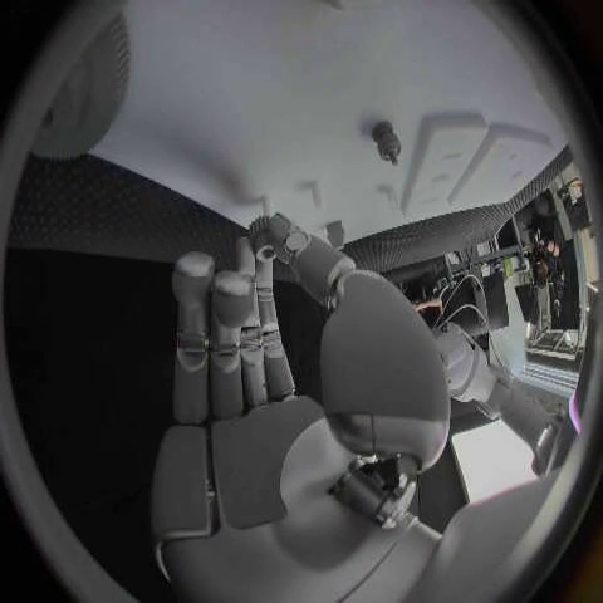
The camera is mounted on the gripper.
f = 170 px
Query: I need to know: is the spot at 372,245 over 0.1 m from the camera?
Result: yes
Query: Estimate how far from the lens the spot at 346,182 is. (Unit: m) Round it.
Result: 0.12
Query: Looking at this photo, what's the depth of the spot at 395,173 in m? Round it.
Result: 0.11
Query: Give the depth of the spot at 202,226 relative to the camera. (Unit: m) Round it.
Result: 0.14
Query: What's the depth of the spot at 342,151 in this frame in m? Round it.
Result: 0.09
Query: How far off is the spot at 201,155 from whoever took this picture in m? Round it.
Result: 0.07
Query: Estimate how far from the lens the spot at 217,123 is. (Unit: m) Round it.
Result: 0.06
